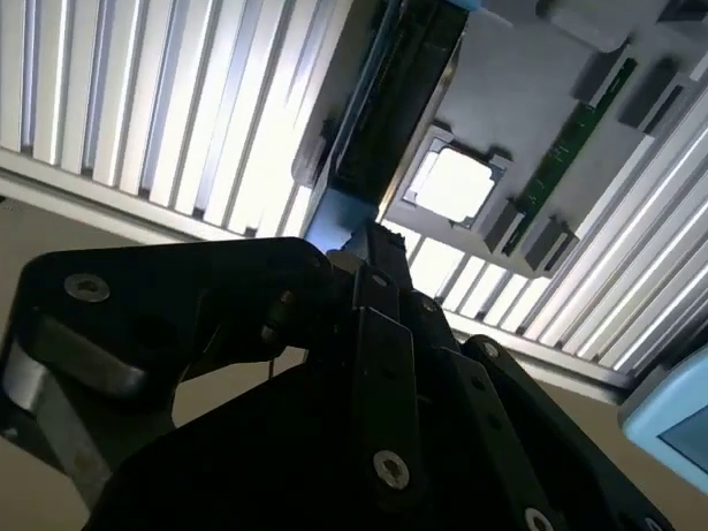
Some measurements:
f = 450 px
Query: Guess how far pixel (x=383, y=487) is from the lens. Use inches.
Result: 2.3 in.
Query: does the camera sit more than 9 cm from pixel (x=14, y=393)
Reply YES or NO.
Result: NO.
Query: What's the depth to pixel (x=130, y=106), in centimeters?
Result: 30.2 cm.
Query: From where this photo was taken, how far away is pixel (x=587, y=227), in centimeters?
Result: 33.7 cm.
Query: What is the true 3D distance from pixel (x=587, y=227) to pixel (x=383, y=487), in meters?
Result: 0.332 m.
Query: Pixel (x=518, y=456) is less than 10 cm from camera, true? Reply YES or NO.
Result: YES.
